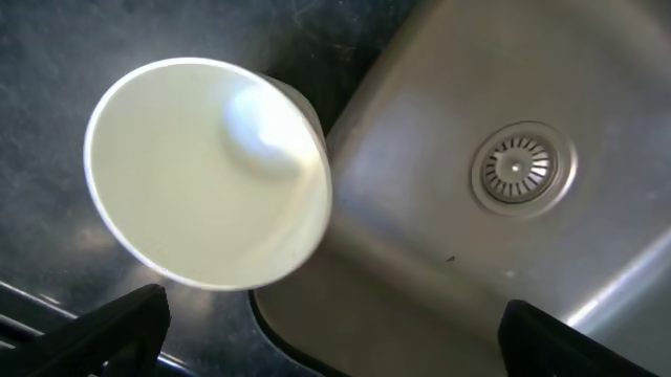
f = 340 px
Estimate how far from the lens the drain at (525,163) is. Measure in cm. 37.7cm
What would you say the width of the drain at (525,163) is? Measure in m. 0.112m
